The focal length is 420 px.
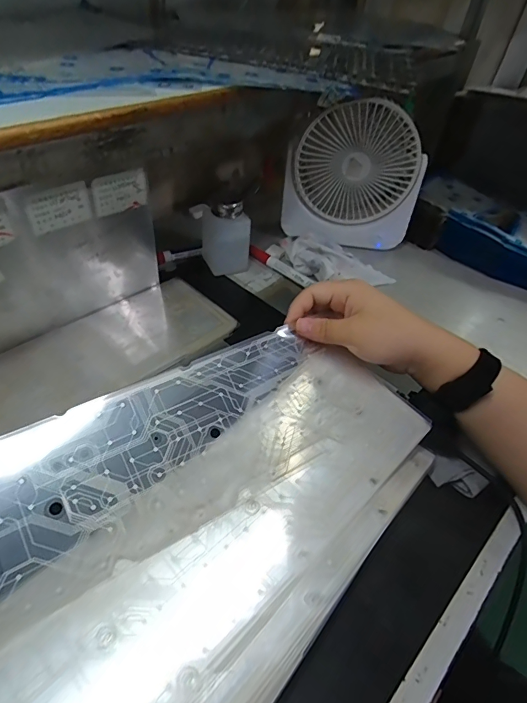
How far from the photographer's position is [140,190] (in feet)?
1.485

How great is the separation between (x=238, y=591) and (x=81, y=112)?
340 mm

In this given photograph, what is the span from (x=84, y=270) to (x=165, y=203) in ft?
1.058

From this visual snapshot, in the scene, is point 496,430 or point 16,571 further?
point 496,430

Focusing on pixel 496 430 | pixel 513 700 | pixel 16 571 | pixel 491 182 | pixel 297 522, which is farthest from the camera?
pixel 491 182

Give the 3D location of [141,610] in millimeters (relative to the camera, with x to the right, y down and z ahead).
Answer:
(-80, 169, 275)

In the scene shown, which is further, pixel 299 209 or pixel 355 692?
pixel 299 209

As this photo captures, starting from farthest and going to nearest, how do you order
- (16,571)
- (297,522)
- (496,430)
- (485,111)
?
(485,111)
(496,430)
(297,522)
(16,571)

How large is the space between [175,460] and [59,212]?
0.871 feet

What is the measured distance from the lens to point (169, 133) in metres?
0.330

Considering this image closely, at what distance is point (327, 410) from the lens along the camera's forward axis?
382mm

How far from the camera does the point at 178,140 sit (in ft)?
1.120

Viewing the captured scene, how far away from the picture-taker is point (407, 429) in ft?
1.221

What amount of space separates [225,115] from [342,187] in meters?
0.292

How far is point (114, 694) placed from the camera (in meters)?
0.244

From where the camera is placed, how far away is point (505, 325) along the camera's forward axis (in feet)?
1.868

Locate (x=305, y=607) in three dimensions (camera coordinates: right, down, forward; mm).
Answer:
(28, 173, 283)

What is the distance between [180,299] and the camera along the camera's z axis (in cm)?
53.2

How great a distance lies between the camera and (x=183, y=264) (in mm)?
606

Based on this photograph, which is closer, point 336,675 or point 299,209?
point 336,675

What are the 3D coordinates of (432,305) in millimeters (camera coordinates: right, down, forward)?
(236, -64, 584)

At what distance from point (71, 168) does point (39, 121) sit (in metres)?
0.034

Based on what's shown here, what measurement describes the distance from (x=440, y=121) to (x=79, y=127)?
665 mm
